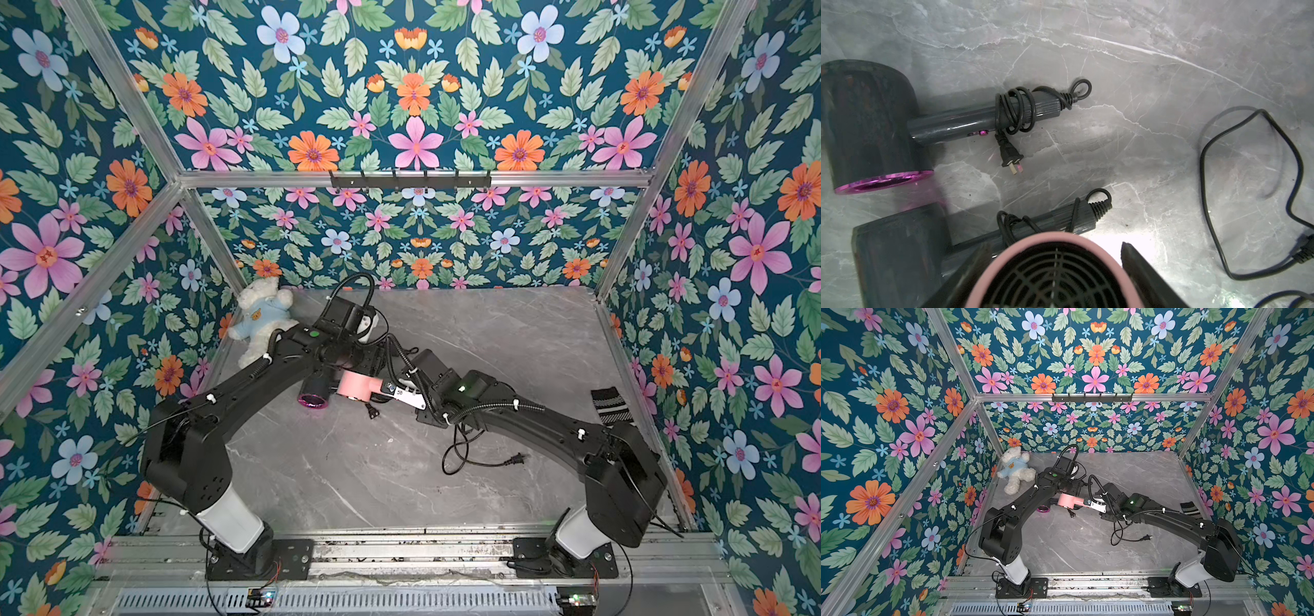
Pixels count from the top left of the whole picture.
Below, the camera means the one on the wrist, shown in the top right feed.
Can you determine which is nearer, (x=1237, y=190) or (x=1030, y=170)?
(x=1030, y=170)

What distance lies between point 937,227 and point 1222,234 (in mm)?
377

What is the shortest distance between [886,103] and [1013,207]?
167mm

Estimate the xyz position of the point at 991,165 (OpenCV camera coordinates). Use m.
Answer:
(-0.089, 0.013, 0.226)

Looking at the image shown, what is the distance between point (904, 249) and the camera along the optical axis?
0.527ft

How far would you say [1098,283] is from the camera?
0.069 m

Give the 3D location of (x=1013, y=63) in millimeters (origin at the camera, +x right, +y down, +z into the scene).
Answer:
(-64, -118, 238)

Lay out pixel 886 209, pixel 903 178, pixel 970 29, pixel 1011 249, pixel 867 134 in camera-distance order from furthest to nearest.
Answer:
pixel 970 29 > pixel 886 209 > pixel 903 178 > pixel 867 134 > pixel 1011 249

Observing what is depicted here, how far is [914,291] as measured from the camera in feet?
0.536

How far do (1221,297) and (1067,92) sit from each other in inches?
13.76

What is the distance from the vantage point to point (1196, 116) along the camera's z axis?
259 millimetres

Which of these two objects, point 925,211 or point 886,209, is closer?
point 925,211

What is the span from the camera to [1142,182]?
0.244 metres

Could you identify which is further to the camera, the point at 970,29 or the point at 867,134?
the point at 970,29

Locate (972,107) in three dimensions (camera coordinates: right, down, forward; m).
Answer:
(-0.096, -0.050, 0.192)

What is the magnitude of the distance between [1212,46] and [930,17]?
417 millimetres

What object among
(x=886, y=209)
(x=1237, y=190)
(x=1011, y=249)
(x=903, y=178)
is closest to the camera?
(x=1011, y=249)

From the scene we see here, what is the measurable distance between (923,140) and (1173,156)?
1.048 feet

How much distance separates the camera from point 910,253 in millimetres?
162

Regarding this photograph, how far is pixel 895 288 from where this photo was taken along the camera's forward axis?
0.157 m

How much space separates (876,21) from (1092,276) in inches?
14.40

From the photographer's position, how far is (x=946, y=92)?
0.746 ft

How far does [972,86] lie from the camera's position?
23.1 centimetres
